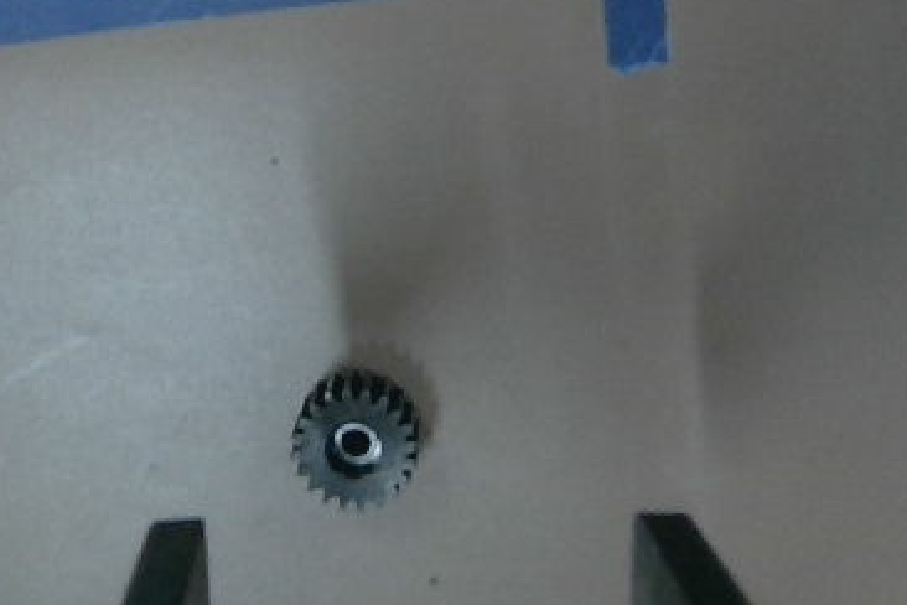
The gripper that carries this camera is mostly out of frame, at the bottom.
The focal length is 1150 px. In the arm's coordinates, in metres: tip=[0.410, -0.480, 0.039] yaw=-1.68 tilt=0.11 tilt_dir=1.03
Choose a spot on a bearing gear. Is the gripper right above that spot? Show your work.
Bearing gear: at (358, 427)
Spot straight below the gripper: (425, 469)
Gap right in the picture: about -0.011 m
Gap up in the picture: about 0.010 m
Picture right, in the arm's axes = (cos(yaw), sin(yaw)) = (cos(-1.68), sin(-1.68)) = (-0.109, -0.994)
Picture up, in the arm's axes = (-sin(yaw), cos(yaw)) = (0.994, -0.109)
Move = gap right * picture right + gap up * picture up = -0.011 * (-0.109, -0.994) + 0.010 * (0.994, -0.109) = (0.011, 0.010) m
Target = tip + move = (0.410, -0.480) + (0.011, 0.010) = (0.421, -0.470) m
Length of the move = sqrt(0.011^2 + 0.010^2) = 0.015 m
Lined up (within 0.02 m)? 0.015 < 0.02, so yes
